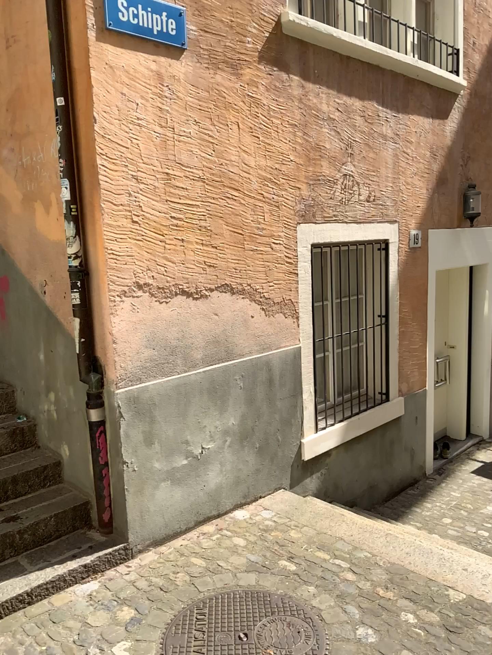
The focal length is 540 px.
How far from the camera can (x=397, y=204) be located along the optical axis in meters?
4.78

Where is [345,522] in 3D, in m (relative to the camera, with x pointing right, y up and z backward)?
(0.60, -1.19, -3.31)

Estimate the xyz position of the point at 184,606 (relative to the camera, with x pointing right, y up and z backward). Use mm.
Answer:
(-296, -1333, -2584)

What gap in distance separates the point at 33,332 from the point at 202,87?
1841 mm

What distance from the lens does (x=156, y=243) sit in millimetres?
3008

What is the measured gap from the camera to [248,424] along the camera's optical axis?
366cm

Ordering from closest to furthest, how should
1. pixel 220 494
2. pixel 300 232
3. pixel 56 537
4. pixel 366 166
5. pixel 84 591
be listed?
pixel 84 591 < pixel 56 537 < pixel 220 494 < pixel 300 232 < pixel 366 166

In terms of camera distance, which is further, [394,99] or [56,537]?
[394,99]

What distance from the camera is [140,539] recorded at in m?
3.09

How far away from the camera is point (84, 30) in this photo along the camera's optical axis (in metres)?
2.67

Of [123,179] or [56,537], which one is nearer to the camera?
[123,179]

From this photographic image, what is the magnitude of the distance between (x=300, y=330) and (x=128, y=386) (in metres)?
1.45

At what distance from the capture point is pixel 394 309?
4879mm

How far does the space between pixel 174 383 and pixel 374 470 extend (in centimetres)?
248

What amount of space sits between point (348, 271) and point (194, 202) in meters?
2.00

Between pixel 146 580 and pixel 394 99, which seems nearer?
pixel 146 580

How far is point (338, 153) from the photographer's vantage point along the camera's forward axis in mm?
4117

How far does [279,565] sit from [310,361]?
5.29 ft

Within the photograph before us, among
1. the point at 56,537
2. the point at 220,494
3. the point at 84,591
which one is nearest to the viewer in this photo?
the point at 84,591

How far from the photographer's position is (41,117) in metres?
3.09

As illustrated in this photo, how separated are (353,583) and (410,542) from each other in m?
0.47

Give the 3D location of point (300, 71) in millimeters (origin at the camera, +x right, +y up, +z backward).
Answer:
(361, 1740, -3729)

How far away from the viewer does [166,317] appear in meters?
3.10
